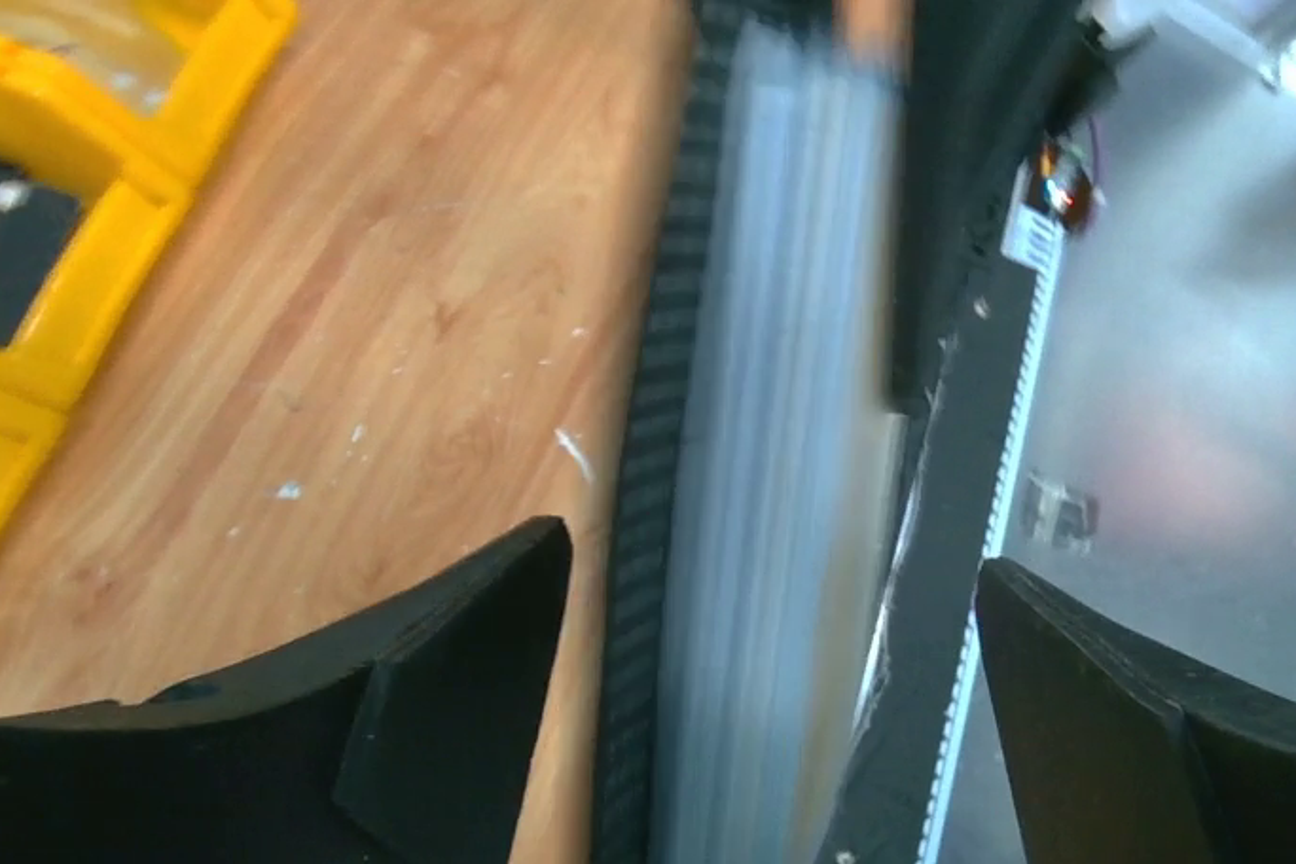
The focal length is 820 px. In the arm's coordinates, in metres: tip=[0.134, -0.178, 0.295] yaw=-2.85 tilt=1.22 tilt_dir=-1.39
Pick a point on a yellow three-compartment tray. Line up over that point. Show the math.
Yellow three-compartment tray: pixel (50, 71)
Where the gripper would land: (605, 678)
Offset right in the picture ≈ -0.254 m
Offset up in the picture ≈ 0.223 m
Picture right, in the arm's axes = (cos(yaw), sin(yaw)) = (cos(-2.85), sin(-2.85)) = (-0.958, -0.287)
Picture up, in the arm's axes = (-sin(yaw), cos(yaw)) = (0.287, -0.958)
Move = offset right × picture right + offset up × picture up = -0.254 × (-0.958, -0.287) + 0.223 × (0.287, -0.958) = (0.307, -0.141) m
Goal = tip + move = (0.134, -0.178) + (0.307, -0.141) = (0.441, -0.319) m
Length of the move = √(0.307² + (-0.141)²) = 0.338 m
Lined up before moving (within 0.02 m)? 0.338 ≥ 0.02, so no
